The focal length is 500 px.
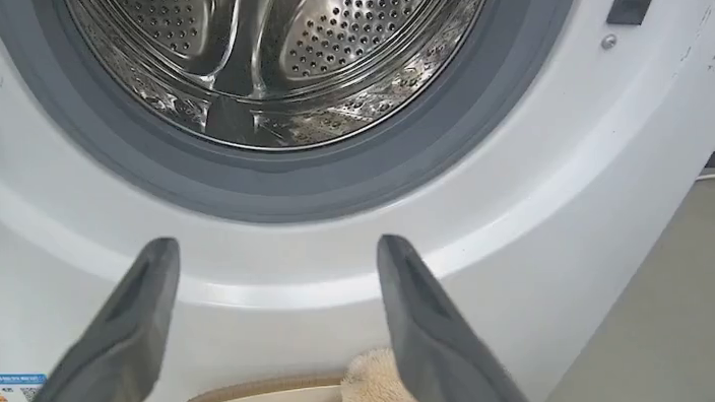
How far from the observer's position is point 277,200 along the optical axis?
1.212ft

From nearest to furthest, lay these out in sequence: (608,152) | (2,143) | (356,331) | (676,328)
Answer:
(2,143) → (608,152) → (356,331) → (676,328)

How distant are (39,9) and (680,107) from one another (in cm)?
39.8

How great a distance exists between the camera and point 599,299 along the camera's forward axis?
0.46 metres

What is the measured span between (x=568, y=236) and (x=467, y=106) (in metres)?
0.14

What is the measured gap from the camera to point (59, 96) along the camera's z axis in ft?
0.96

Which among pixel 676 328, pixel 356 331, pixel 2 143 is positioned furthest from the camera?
pixel 676 328

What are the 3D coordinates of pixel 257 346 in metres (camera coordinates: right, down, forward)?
(-0.092, 0.132, 0.439)

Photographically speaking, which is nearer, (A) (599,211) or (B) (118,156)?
(B) (118,156)

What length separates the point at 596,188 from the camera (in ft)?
1.24

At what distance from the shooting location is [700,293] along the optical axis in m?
0.83

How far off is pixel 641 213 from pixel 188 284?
1.173 ft

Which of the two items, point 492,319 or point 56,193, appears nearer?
point 56,193

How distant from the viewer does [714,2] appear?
0.30 metres

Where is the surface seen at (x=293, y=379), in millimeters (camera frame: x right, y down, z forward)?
(-61, 166, 452)

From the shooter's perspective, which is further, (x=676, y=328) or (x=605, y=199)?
(x=676, y=328)

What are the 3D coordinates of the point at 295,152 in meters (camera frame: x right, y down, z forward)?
(-0.056, -0.041, 0.425)

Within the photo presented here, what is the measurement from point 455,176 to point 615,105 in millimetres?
114

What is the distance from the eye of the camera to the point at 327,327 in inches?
17.10

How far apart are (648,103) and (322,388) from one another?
1.134 ft

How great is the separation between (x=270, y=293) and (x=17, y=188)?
0.21 meters

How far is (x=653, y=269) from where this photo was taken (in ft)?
2.80

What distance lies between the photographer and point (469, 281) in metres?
0.42
